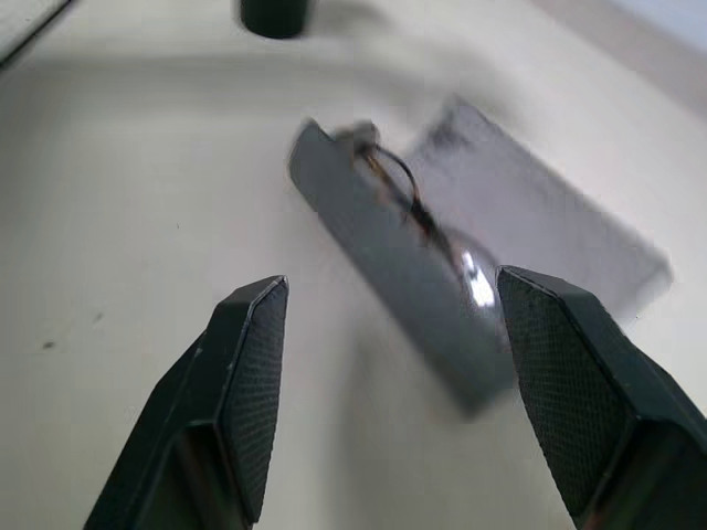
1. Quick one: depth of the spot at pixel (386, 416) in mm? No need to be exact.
The camera is separated from the spot at pixel (386, 416) by 162 mm.
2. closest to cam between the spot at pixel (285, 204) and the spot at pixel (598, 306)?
For the spot at pixel (285, 204) versus the spot at pixel (598, 306), closer to the camera is the spot at pixel (598, 306).
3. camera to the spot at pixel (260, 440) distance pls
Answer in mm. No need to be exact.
The distance from the camera to the spot at pixel (260, 440) comes out to 74 mm.
